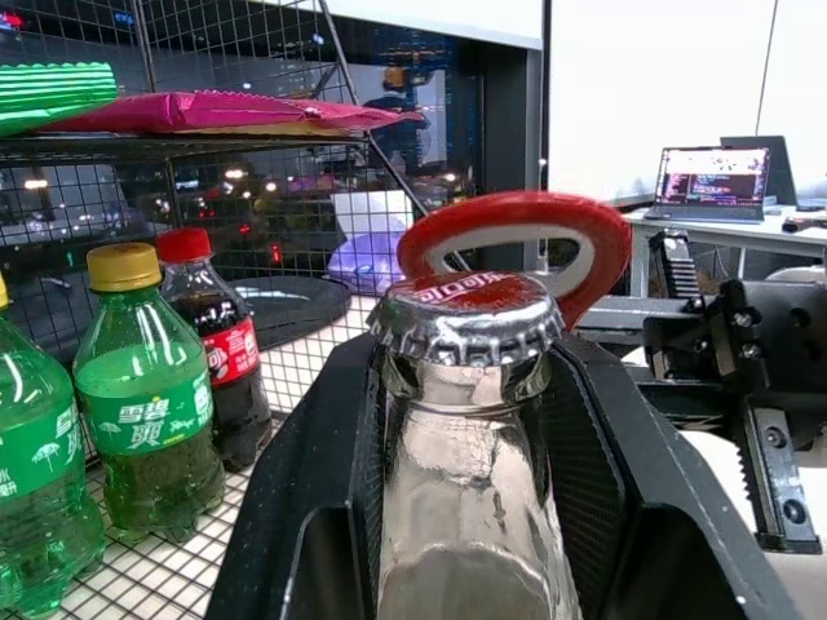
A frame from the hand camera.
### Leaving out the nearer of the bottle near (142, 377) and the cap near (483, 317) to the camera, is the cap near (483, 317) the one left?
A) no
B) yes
A

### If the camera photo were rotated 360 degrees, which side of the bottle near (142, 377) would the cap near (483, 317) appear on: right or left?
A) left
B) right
B

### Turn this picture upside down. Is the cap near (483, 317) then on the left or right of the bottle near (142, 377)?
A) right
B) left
B

